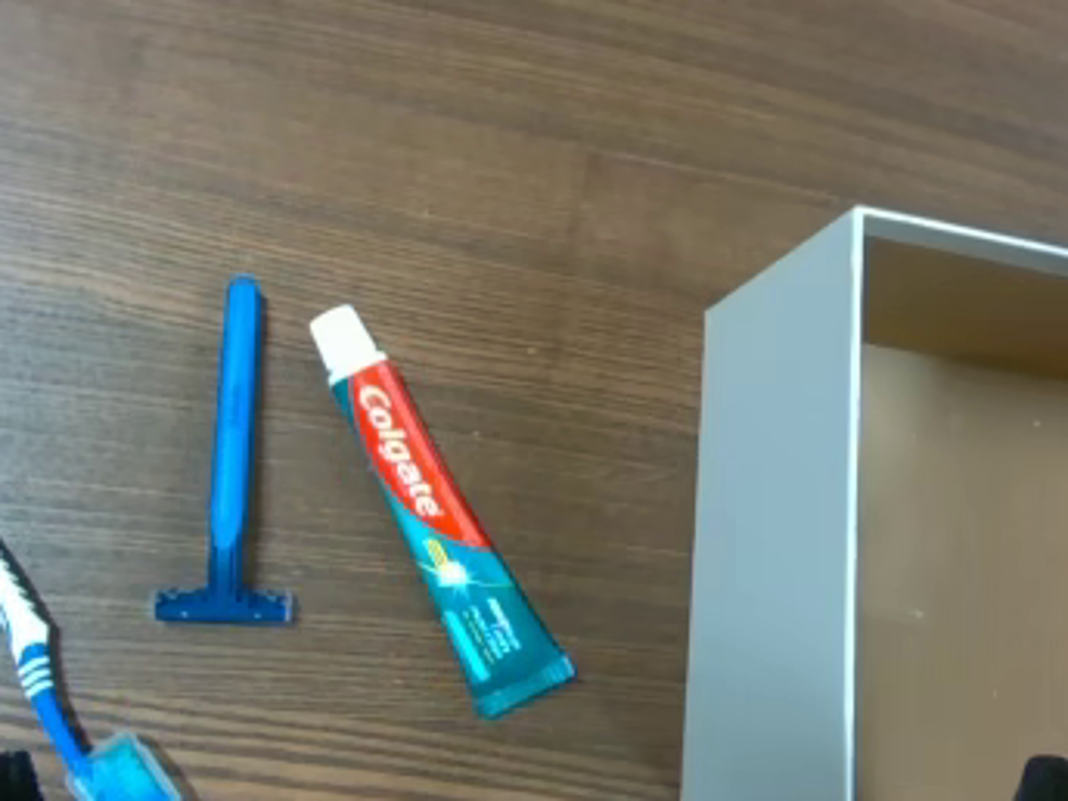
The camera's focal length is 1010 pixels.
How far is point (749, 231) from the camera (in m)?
0.400
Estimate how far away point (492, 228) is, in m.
0.372
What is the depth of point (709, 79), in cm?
40.8
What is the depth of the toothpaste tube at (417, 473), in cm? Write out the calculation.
True size: about 14.5 cm
Edge pixels: (334, 308), (530, 699)
Apparent size = sqrt((530 - 334)^2 + (699 - 308)^2) = 437 px
Depth = focal length * true size / apparent size = 1010 * 14.5 / 437 = 33.5 cm
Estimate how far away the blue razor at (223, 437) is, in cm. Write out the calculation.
True size: about 9.9 cm
Edge pixels: (223, 318), (223, 622)
Apparent size = 622 - 318 = 304 px
Depth = focal length * true size / apparent size = 1010 * 9.9 / 304 = 32.9 cm
